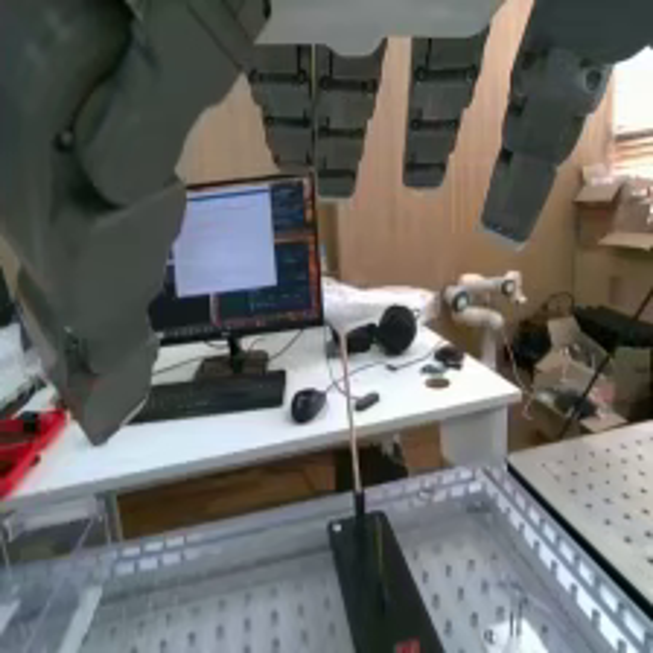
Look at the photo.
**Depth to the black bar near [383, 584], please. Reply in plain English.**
About 1.2 ft.

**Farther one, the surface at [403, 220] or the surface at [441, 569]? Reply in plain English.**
Farther: the surface at [403, 220]

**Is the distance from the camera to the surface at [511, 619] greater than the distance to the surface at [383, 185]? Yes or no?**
No

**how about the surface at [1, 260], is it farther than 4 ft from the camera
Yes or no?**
Yes

